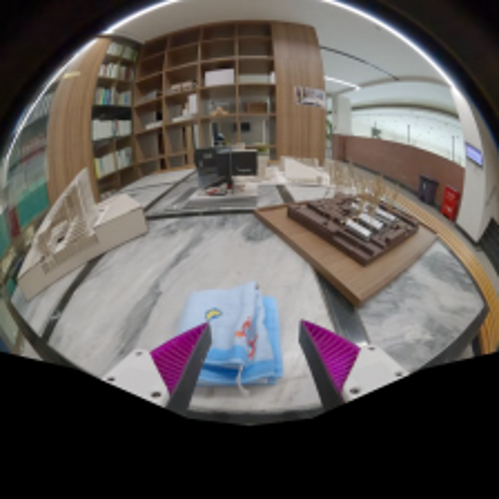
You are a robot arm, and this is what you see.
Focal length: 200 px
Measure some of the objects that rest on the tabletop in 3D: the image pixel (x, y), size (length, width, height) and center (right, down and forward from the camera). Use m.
blue folded towel: [246, 335]; [0.133, 0.126, 0.054]; [-0.025, 0.110, 0.227] m

